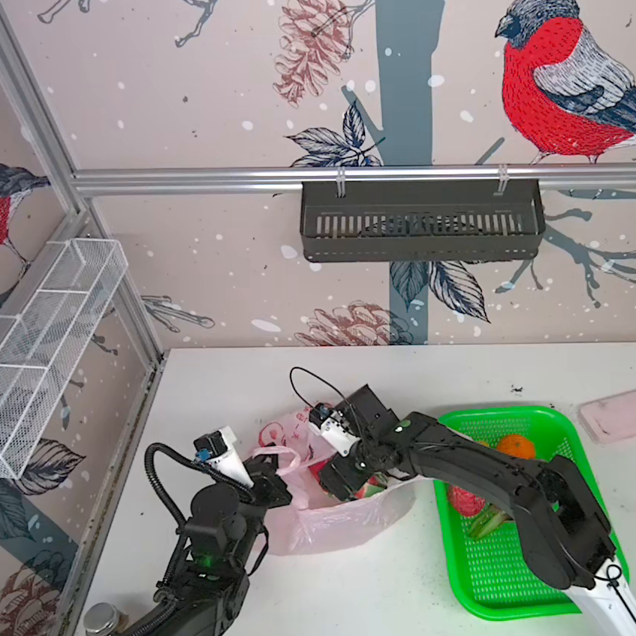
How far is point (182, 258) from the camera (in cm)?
111.6
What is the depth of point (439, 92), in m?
0.895
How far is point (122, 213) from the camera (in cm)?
103.4
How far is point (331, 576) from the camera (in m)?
0.901
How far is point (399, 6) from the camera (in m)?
0.811
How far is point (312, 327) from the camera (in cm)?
125.4
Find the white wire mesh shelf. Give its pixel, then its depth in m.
(5, 419), 0.727 m
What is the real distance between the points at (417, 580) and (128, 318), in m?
0.831
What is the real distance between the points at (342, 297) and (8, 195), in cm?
61.0
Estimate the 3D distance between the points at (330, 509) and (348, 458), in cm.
9.9
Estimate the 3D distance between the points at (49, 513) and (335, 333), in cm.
66.6
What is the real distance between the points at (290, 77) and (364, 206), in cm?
23.0
